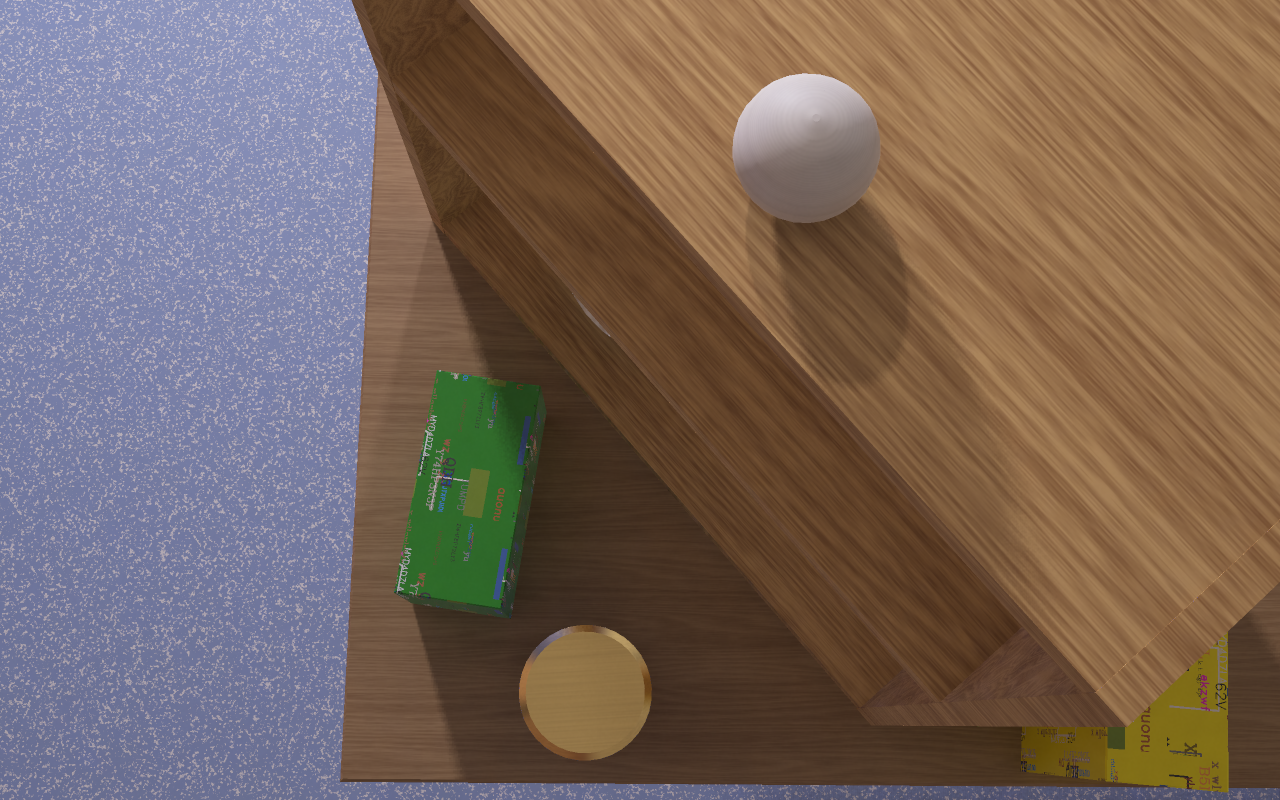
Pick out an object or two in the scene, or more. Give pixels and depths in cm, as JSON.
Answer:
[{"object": "box", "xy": [472, 495], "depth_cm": 83.5}]

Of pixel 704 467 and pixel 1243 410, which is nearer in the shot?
pixel 1243 410

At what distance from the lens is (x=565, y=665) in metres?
0.779

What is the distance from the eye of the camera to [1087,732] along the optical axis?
0.758 metres

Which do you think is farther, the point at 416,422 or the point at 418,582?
the point at 416,422

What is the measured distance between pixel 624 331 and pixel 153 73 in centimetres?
116.4

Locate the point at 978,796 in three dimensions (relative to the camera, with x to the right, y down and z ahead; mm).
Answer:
(357, 419, 1480)

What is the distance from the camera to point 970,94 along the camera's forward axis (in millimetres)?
488

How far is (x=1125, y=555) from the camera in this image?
45.2 cm

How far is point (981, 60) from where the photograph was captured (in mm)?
491

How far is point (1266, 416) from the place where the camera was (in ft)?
1.521

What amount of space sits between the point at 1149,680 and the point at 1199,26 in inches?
9.04

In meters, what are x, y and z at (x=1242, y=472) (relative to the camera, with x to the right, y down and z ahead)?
(0.197, 0.024, 0.459)

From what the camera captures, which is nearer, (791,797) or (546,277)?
(546,277)

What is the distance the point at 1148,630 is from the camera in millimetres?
447

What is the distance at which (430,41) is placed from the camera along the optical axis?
2.358ft

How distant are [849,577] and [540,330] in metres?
0.329

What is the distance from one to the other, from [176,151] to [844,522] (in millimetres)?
1199
